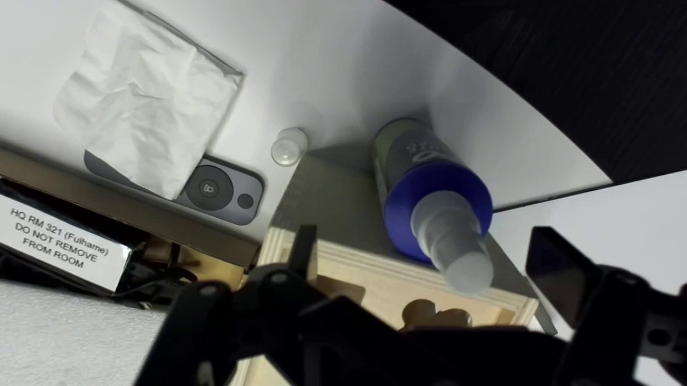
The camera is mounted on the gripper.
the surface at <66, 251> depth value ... 29cm
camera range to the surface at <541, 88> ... 112cm
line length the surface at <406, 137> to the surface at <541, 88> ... 104cm
